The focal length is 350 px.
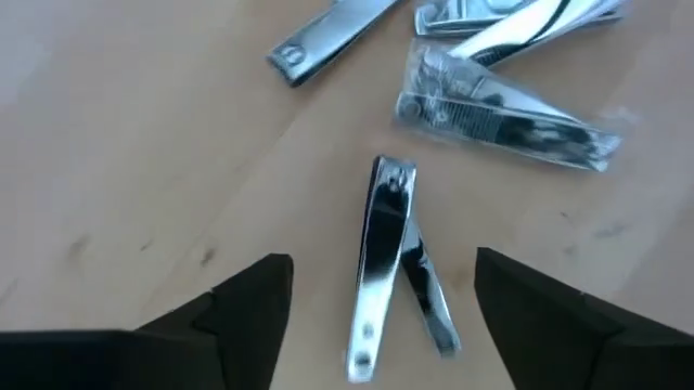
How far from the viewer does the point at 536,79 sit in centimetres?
13.6

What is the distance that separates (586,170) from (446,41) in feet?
0.241

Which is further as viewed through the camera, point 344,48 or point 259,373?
point 344,48

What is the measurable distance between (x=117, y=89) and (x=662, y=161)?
0.214 metres

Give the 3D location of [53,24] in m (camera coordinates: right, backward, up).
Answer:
(-0.119, -0.140, 0.070)

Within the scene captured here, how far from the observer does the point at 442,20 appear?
13.4 centimetres

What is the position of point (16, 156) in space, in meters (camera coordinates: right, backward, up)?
(-0.131, -0.137, 0.017)

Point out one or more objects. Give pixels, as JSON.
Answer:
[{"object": "clear wrapper", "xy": [504, 120]}]

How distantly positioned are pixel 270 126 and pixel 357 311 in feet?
0.251

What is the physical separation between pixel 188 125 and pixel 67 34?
62 mm

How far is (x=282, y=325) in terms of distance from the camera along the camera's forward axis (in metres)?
0.093

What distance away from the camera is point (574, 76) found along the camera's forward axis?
136mm

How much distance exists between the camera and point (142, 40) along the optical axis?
0.139 m

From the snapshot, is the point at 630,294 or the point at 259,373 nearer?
the point at 259,373

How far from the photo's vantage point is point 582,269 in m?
0.132

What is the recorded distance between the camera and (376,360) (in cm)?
13.0

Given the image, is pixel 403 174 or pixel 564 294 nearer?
pixel 564 294

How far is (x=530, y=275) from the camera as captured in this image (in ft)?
0.276
